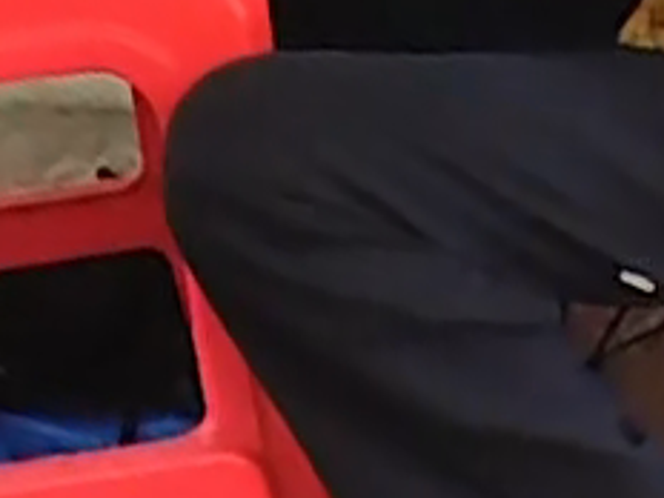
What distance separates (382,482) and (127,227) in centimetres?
47.0

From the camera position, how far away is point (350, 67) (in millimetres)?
874

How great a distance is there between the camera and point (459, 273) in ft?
2.85

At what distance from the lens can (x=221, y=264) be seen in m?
0.85

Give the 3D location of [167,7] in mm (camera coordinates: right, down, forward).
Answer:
(-88, -130, 896)

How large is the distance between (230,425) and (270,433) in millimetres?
28

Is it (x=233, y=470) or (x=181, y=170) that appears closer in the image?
(x=181, y=170)

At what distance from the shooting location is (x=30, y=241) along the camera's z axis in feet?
4.45

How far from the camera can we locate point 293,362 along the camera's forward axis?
2.902ft

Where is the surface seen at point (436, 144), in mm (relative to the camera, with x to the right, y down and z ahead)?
(53, -53, 858)

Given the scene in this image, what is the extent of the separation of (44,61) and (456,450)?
12.12 inches

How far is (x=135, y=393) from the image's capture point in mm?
1410

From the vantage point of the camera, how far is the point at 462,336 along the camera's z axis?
874 mm

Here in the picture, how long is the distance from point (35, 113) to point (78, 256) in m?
0.58

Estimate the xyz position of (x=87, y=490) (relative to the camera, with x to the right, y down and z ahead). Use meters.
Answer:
(-0.144, 0.143, 0.971)

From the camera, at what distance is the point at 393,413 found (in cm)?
89.8

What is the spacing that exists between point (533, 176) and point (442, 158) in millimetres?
47

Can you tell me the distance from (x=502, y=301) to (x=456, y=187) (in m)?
0.07

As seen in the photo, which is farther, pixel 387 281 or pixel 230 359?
pixel 230 359

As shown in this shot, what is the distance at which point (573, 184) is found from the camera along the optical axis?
0.87 meters

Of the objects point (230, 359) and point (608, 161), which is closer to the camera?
point (608, 161)
